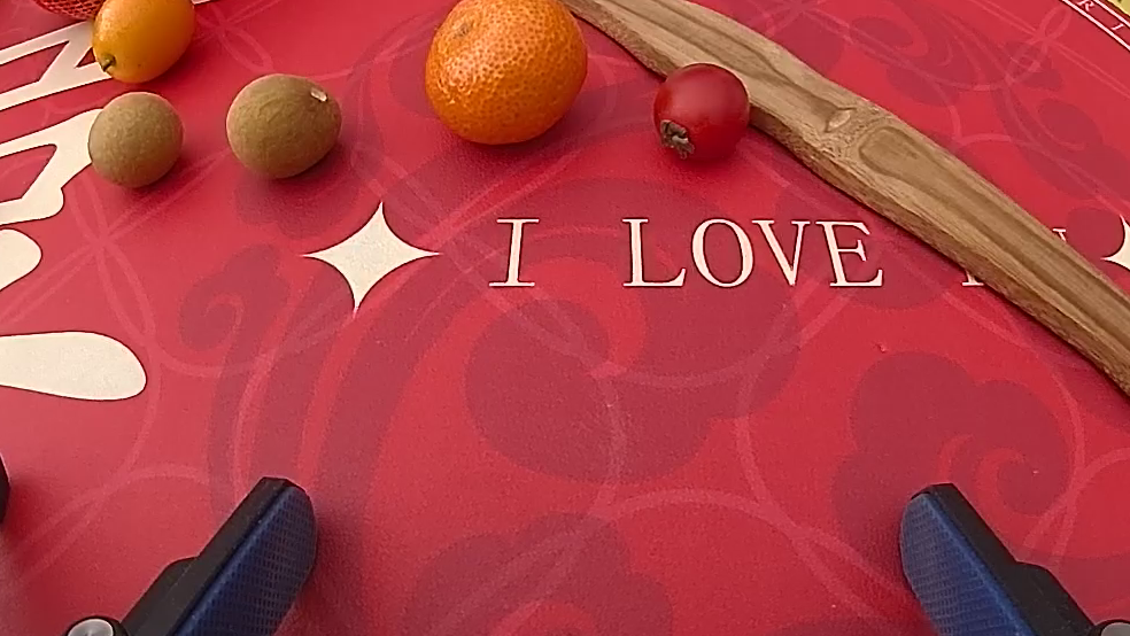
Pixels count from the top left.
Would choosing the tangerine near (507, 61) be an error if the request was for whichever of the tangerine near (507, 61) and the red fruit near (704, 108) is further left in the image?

no

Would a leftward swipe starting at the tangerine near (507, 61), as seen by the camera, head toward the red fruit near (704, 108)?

no

